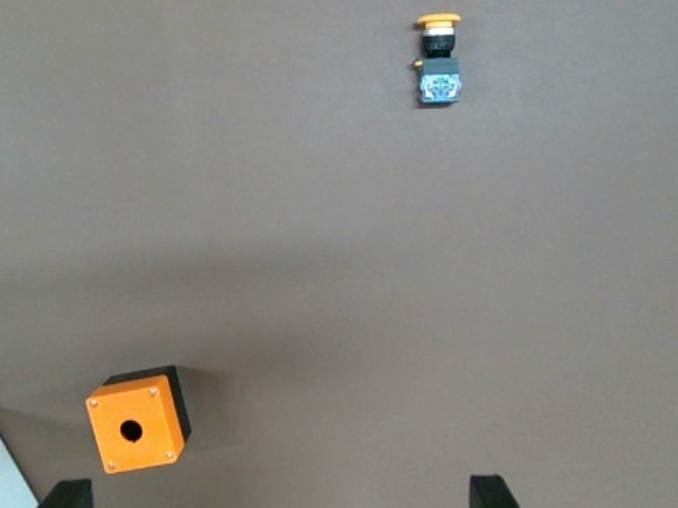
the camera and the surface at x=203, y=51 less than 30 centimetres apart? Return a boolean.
false
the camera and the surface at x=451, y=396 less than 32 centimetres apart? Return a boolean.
false
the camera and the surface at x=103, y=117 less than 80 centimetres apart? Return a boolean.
true
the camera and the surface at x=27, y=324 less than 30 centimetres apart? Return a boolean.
false
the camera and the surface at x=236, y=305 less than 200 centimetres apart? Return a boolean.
true
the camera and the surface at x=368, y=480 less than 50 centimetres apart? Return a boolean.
false
